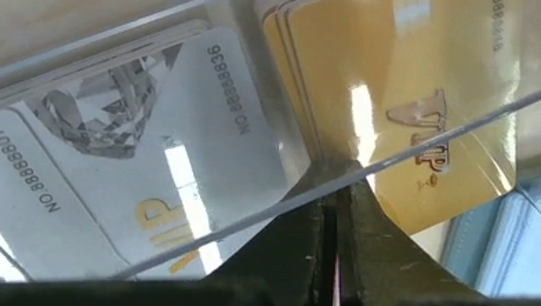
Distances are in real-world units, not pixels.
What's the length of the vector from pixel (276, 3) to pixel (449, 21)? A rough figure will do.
My estimate is 4 cm.
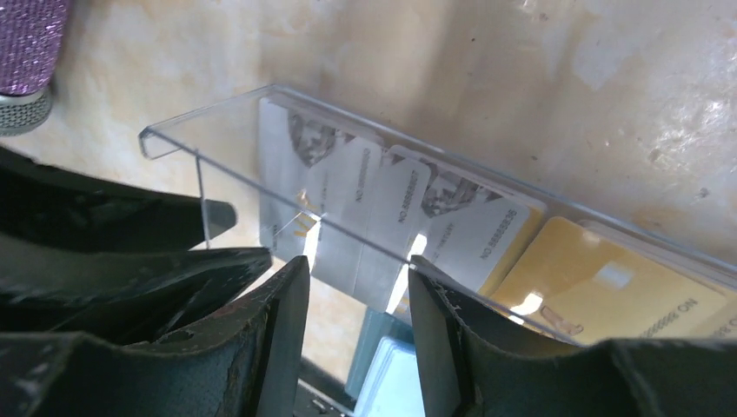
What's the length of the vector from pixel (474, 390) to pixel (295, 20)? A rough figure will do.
My estimate is 14 cm.
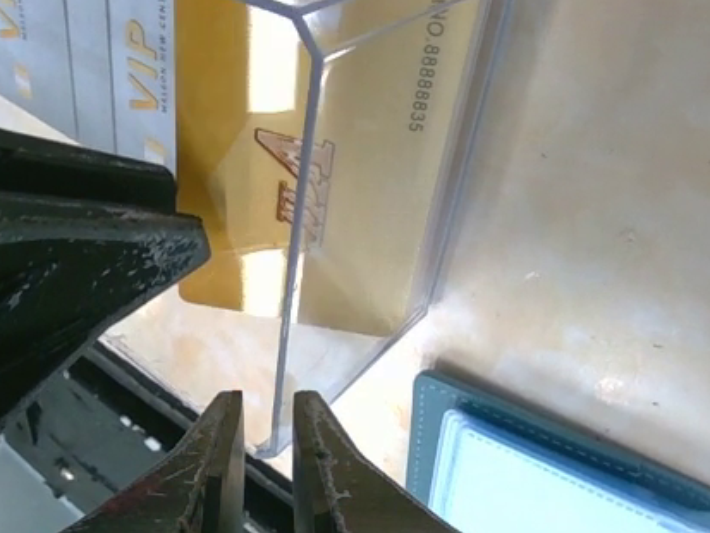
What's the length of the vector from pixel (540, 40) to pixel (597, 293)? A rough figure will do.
My estimate is 5 cm.
